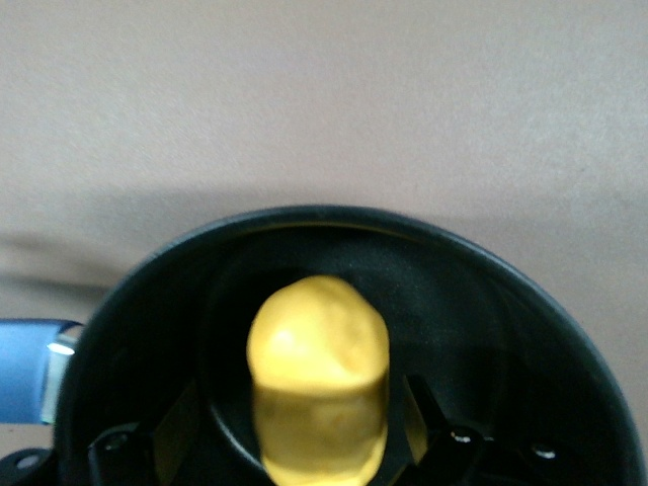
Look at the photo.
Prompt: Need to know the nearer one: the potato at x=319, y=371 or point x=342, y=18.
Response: Should be the potato at x=319, y=371.

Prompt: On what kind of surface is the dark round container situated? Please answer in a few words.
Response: A plain, pale greyish-beige surface

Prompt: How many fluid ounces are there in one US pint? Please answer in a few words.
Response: 16 US fluid ounces

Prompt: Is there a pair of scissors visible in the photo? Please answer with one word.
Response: No

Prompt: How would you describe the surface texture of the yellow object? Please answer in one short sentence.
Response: It is smooth and slightly shiny, with a few shallow dents.

